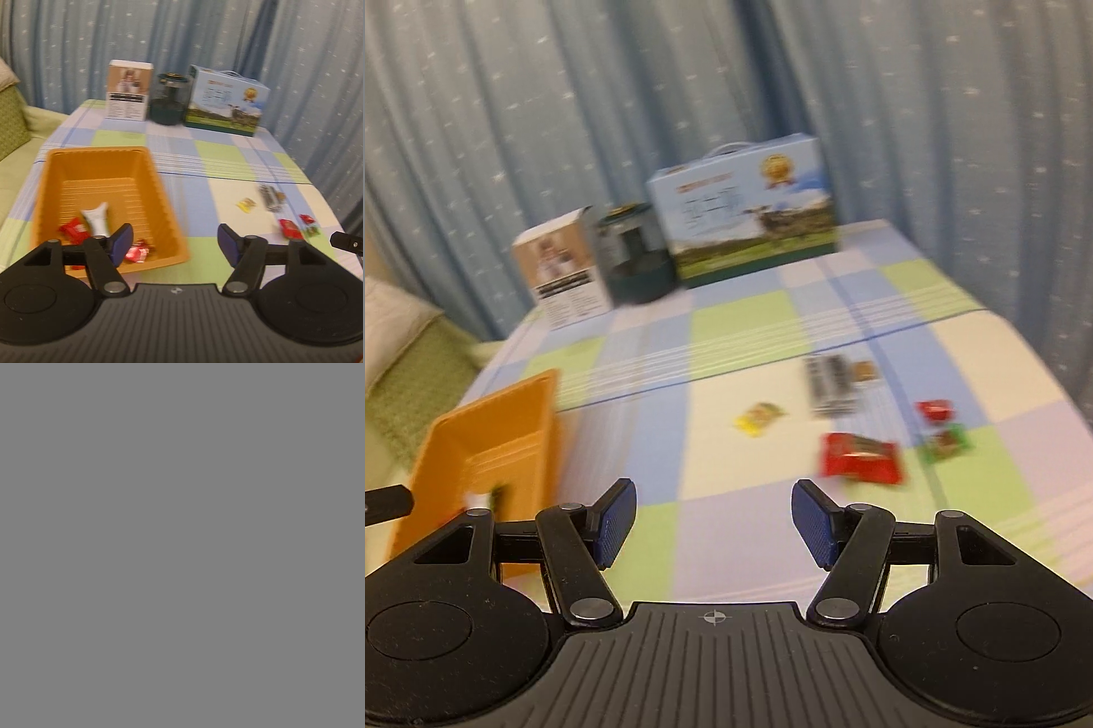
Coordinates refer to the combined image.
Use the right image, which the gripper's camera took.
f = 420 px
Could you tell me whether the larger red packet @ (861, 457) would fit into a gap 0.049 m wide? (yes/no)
Yes.
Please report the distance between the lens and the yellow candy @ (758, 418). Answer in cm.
41.8 cm.
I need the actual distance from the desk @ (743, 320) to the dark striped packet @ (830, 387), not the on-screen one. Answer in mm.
216 mm.
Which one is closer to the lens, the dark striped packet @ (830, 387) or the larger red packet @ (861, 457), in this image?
The larger red packet.
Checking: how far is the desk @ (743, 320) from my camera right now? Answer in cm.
58.0 cm.
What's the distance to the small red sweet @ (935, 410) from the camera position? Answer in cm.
33.7 cm.
